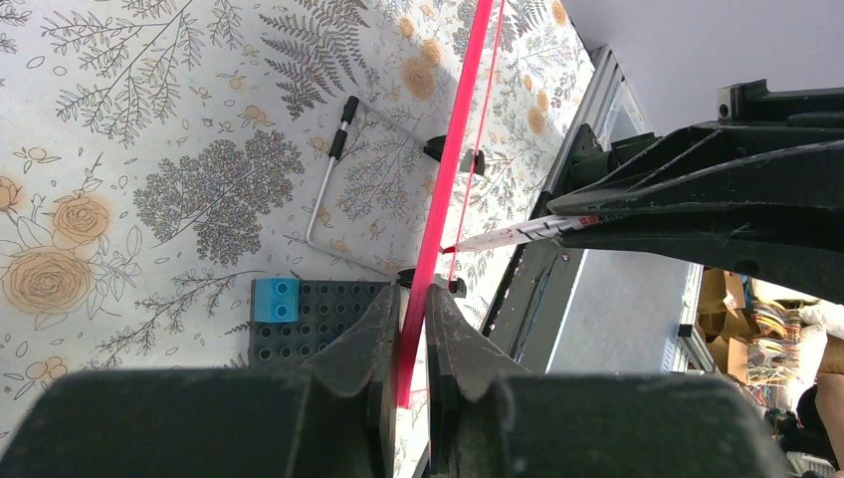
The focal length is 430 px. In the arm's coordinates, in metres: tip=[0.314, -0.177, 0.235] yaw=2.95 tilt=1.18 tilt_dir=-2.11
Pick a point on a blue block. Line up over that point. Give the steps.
Blue block: at (274, 293)
Where the gripper would land: (228, 309)
Error right in the image ≈ 0.023 m
Error up in the image ≈ 0.013 m
Image right, in the arm's axes = (cos(yaw), sin(yaw)) = (cos(2.95), sin(2.95)) = (-0.982, 0.190)
Image up, in the arm's axes = (-sin(yaw), cos(yaw)) = (-0.190, -0.982)
Move = error right · image right + error up · image up = 0.023 · (-0.982, 0.190) + 0.013 · (-0.190, -0.982) = (-0.025, -0.008) m
Target = tip + move = (0.314, -0.177) + (-0.025, -0.008) = (0.289, -0.185) m
Distance to move = √((-0.025)² + (-0.008)²) = 0.026 m
Lined up before moving (within 0.02 m)? 0.026 ≥ 0.02, so no
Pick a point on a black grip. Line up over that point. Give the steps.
Black grip: at (349, 109)
Where the gripper would land: (228, 309)
Error right in the image ≈ 0.089 m
Error up in the image ≈ 0.187 m
Image right, in the arm's axes = (cos(yaw), sin(yaw)) = (cos(2.95), sin(2.95)) = (-0.982, 0.190)
Image up, in the arm's axes = (-sin(yaw), cos(yaw)) = (-0.190, -0.982)
Move = error right · image right + error up · image up = 0.089 · (-0.982, 0.190) + 0.187 · (-0.190, -0.982) = (-0.123, -0.167) m
Target = tip + move = (0.314, -0.177) + (-0.123, -0.167) = (0.191, -0.344) m
Distance to move = √((-0.123)² + (-0.167)²) = 0.207 m
Lined up before moving (within 0.02 m)? 0.207 ≥ 0.02, so no
